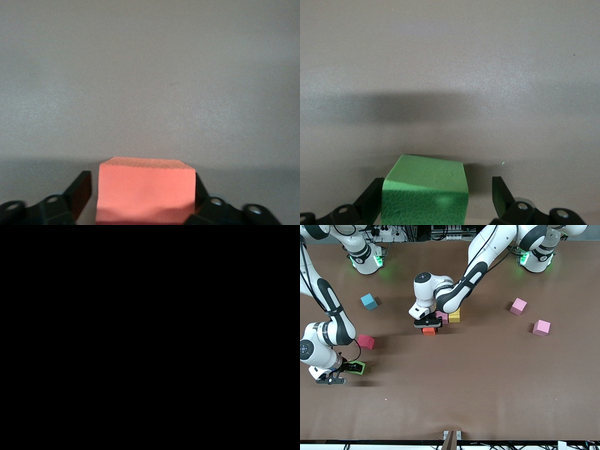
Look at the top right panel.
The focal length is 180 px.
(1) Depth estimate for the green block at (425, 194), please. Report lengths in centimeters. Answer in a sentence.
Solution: The estimated depth of the green block at (425, 194) from the camera is 12.3 cm.
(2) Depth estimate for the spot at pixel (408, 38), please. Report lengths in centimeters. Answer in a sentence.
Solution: The estimated depth of the spot at pixel (408, 38) from the camera is 16.8 cm.
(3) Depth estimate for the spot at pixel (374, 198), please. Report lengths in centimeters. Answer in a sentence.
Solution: The estimated depth of the spot at pixel (374, 198) from the camera is 12.8 cm.
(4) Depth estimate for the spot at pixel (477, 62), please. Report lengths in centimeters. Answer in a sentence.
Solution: The estimated depth of the spot at pixel (477, 62) from the camera is 17.0 cm.
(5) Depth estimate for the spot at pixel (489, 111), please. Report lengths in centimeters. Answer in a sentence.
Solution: The estimated depth of the spot at pixel (489, 111) from the camera is 17.4 cm.
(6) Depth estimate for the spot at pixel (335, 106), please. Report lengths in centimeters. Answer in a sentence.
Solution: The estimated depth of the spot at pixel (335, 106) from the camera is 17.4 cm.
